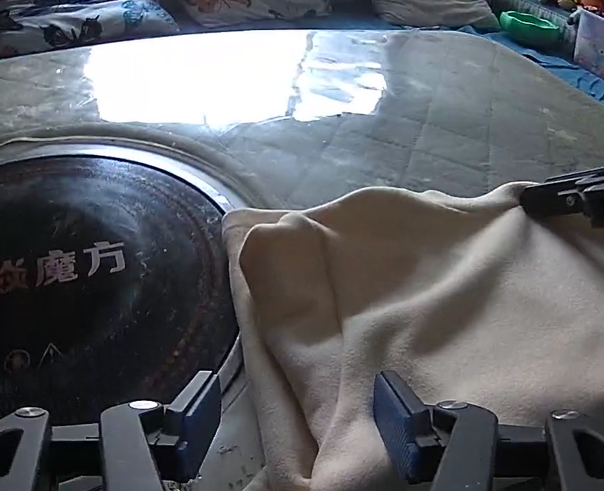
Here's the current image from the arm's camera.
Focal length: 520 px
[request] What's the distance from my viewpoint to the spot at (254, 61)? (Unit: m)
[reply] 0.456
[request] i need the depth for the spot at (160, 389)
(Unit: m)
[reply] 0.182
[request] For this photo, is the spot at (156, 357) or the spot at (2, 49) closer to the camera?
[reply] spot at (156, 357)
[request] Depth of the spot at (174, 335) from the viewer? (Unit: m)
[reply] 0.204
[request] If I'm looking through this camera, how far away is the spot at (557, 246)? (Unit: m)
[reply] 0.226
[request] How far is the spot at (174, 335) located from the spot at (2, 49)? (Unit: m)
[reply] 1.502
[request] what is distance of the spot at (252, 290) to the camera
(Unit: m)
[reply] 0.203
